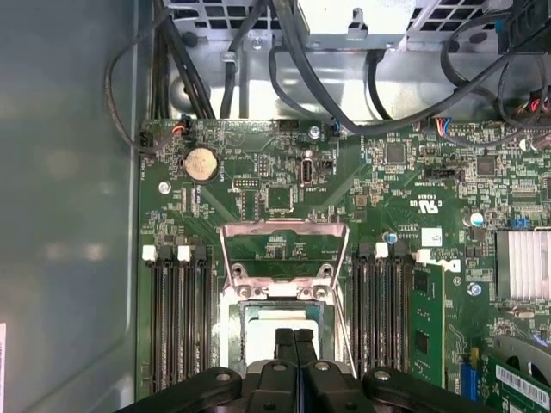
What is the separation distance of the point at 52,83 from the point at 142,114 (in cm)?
9.2

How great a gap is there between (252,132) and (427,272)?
13.3 cm

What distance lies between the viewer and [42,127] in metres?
0.123

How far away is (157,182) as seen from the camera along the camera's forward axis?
8.48 inches

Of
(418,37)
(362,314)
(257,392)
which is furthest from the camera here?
(418,37)

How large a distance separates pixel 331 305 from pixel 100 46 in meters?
0.191

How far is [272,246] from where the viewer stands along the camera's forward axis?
0.214m

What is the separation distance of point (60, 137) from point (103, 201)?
47 mm

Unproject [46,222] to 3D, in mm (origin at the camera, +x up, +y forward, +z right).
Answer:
(-5, 129, -86)

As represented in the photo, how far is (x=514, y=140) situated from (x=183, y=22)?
0.226 meters

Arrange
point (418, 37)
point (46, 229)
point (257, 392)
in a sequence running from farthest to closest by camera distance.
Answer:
1. point (418, 37)
2. point (46, 229)
3. point (257, 392)

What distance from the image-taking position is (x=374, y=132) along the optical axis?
0.680 feet

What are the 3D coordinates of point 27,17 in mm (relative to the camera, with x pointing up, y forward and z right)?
(66, 115, -83)

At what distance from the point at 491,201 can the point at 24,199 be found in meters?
0.245

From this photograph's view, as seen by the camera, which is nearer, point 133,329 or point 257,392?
point 257,392

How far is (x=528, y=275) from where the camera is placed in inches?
7.92

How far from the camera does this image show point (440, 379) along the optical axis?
0.585 feet

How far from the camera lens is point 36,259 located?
0.123m

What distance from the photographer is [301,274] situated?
0.213m

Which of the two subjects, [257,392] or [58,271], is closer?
[257,392]

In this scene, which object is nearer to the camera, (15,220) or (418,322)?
(15,220)

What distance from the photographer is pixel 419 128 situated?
0.217 m

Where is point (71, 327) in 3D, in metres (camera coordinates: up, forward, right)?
(-0.051, 0.148, -0.088)
